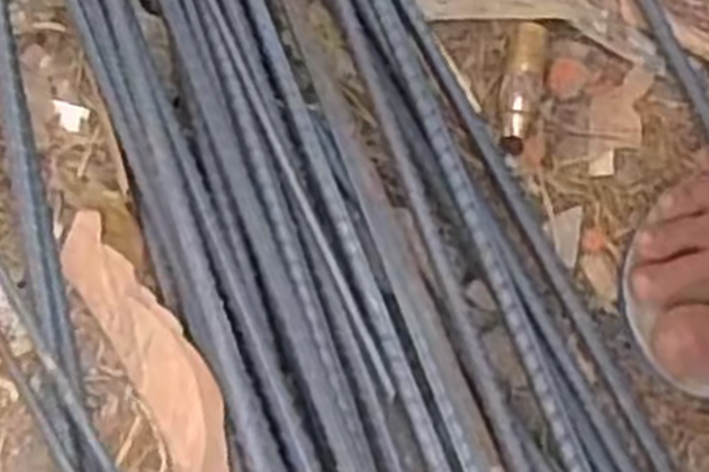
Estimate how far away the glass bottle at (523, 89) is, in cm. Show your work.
Opposite edges: (535, 21), (510, 157)
Physical size ≈ 7.2 cm
Apparent size = √((535 − 510)² + (157 − 21)²) = 138 px
Focal length ≈ 1120 px
Depth = focal length × physical size / apparent size = 1120 × 7.2 / 138 = 58.4 cm
